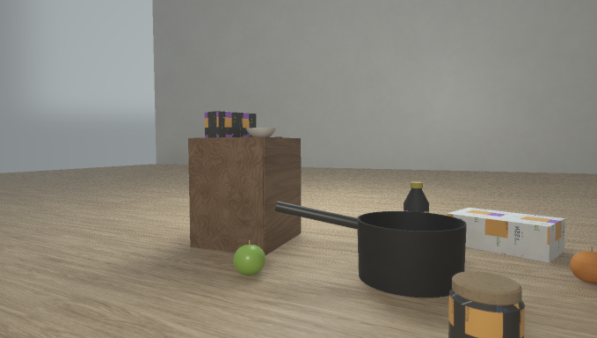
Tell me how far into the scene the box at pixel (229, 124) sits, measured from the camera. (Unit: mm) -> 988 mm.
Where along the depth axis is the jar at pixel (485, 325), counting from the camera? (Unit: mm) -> 406 mm.
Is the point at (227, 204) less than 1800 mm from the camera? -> Yes.
